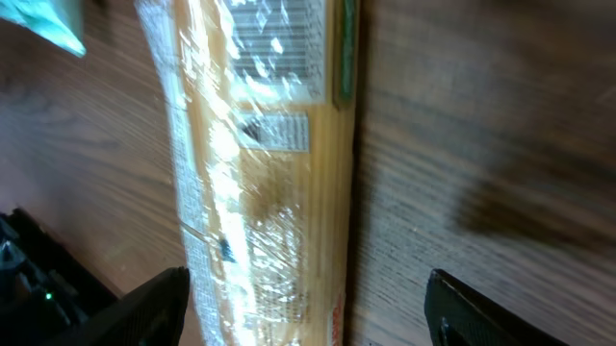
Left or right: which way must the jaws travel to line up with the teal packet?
left
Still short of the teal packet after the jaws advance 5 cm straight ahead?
Yep
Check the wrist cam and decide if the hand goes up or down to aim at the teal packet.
up
